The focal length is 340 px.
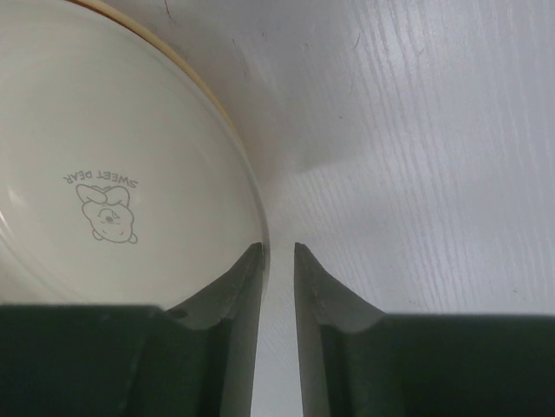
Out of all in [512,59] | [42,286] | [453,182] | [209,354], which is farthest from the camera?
[42,286]

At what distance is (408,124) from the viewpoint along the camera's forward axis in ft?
0.534

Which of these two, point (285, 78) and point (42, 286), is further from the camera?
point (42, 286)

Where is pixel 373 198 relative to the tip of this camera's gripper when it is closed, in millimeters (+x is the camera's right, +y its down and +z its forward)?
(53, -26, 35)

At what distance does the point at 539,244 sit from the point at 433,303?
69mm

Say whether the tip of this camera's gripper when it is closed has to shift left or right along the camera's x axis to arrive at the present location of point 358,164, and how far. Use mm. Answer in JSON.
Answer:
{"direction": "right", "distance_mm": 43}

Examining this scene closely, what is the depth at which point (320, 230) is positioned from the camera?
0.199 meters

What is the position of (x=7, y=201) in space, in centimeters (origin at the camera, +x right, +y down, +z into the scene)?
(-15.6, -0.6, 19.3)

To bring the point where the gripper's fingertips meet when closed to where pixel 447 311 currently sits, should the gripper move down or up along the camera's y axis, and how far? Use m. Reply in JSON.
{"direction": "down", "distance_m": 0.046}

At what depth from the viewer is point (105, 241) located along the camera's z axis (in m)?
0.198

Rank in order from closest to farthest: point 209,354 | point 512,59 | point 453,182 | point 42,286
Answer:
point 209,354 < point 512,59 < point 453,182 < point 42,286

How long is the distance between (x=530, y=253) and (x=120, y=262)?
0.239 metres

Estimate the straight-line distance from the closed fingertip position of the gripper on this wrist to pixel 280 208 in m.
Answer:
0.050

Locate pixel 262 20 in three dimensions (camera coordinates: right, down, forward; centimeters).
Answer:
(-0.7, -8.6, 15.0)

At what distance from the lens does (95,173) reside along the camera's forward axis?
0.585 ft

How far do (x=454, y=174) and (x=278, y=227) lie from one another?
0.324ft

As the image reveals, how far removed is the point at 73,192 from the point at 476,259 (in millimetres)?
233

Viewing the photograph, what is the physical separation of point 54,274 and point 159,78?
0.476ft

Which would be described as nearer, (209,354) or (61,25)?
(209,354)

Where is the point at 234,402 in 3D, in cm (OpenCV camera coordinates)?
(-1.0, 4.1, 7.3)

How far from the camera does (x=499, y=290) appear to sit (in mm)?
206

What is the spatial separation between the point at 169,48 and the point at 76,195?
95 mm

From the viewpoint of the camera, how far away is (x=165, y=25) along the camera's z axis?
0.156 meters

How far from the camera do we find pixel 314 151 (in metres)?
0.175

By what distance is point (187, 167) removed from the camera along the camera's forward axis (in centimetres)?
17.3

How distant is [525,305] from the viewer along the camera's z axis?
8.25 inches
